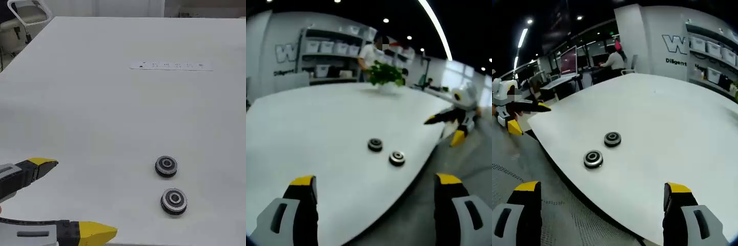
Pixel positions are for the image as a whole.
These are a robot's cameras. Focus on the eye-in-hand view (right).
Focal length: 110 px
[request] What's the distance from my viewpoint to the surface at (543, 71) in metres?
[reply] approx. 3.28 meters
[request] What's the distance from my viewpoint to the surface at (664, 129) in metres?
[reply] approx. 0.30 meters
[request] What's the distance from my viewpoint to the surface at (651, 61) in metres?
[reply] approx. 2.11 meters
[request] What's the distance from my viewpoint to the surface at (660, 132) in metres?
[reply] approx. 0.30 meters
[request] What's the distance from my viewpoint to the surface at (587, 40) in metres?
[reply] approx. 3.25 meters
